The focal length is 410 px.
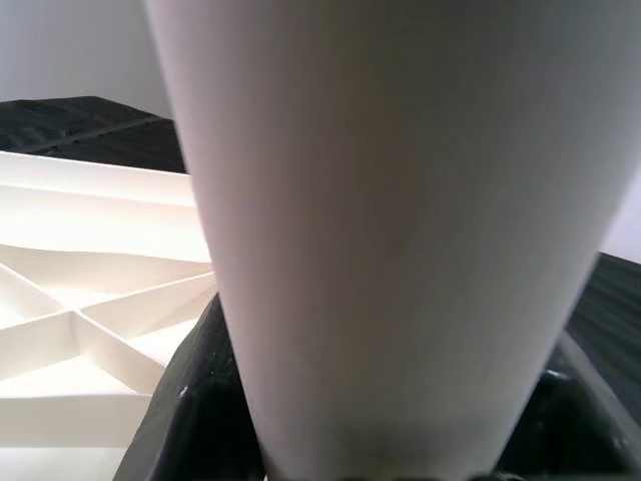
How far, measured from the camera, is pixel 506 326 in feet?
0.177

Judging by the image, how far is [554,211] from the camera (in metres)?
0.047

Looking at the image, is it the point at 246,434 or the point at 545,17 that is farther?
the point at 246,434

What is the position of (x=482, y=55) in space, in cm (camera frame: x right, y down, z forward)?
(1.5, -1.7, 3.9)

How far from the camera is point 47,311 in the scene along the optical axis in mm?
215

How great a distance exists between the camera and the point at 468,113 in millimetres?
41

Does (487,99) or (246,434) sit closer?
(487,99)

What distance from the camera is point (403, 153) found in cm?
4.3

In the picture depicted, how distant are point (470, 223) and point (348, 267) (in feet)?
0.049

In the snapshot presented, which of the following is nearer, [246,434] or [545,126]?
[545,126]

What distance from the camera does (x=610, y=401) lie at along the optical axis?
0.061 metres

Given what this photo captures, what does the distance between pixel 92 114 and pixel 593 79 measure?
3.108 ft

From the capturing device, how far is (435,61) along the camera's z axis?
39 mm

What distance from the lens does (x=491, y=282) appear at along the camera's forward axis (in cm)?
5.0

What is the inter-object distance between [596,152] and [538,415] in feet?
0.137

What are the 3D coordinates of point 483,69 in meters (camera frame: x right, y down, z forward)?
(0.016, -0.016, 0.039)

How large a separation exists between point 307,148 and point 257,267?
0.060ft

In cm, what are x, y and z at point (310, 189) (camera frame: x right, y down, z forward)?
(-0.1, -0.5, 4.6)

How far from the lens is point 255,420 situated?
0.061m
